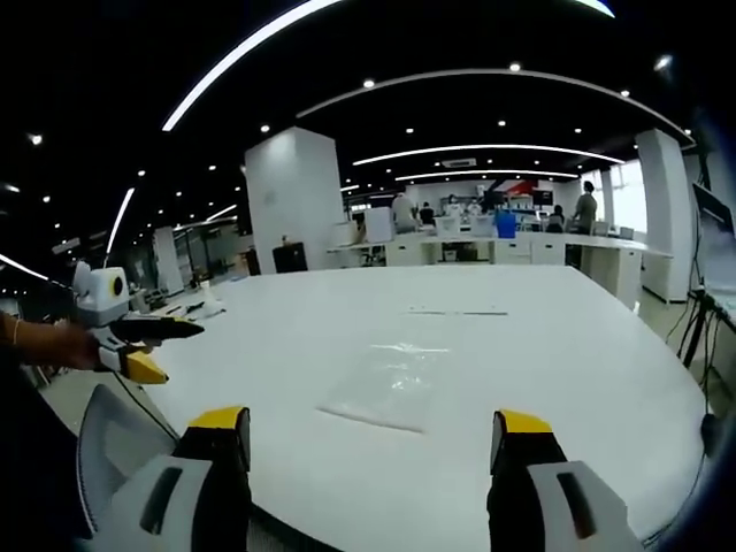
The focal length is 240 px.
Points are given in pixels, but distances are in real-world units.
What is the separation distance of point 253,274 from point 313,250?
1217 mm

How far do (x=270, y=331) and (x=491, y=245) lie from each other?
2.566 meters

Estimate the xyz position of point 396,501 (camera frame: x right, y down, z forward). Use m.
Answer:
(0.028, 0.210, 0.181)

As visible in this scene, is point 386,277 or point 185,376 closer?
point 185,376

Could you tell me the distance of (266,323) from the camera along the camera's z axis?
725 mm

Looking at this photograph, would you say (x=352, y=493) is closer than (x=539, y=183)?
Yes

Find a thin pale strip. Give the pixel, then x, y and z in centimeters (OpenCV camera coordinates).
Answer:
[455,313], at (23.2, 4.4, 62.0)

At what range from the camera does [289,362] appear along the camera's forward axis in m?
0.481

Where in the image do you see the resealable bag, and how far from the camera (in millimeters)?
(388, 382), 389 millimeters

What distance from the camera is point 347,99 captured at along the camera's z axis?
234.2 centimetres

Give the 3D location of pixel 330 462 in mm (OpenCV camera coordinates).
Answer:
(-46, 200, 241)

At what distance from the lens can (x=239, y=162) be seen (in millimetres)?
3339

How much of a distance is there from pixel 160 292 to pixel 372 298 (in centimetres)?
631.0

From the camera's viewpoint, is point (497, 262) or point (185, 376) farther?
point (497, 262)

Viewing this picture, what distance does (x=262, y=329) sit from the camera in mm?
675

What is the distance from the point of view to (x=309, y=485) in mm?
207

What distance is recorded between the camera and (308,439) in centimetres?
28.0

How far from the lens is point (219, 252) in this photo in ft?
18.296

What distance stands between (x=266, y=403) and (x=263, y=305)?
646 mm
